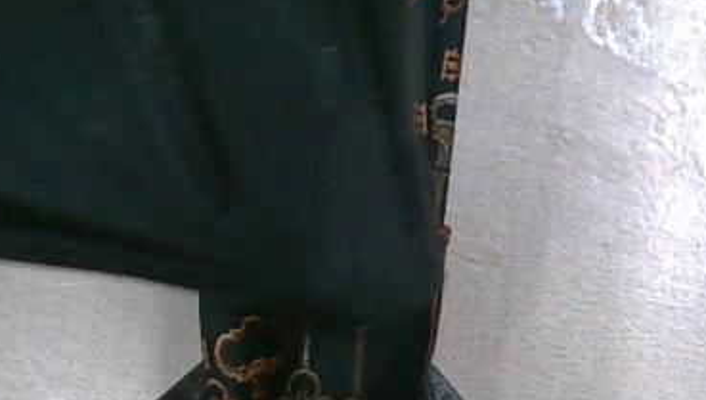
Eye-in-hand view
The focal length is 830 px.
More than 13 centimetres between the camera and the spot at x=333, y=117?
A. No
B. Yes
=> A
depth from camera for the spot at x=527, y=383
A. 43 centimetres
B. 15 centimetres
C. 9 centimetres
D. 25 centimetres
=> B
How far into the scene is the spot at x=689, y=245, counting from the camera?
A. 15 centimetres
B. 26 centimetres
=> A
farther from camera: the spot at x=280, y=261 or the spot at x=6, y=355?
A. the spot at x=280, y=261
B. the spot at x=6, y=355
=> B
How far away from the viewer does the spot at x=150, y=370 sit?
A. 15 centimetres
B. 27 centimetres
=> A
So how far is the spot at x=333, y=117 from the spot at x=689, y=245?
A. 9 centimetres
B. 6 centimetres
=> A
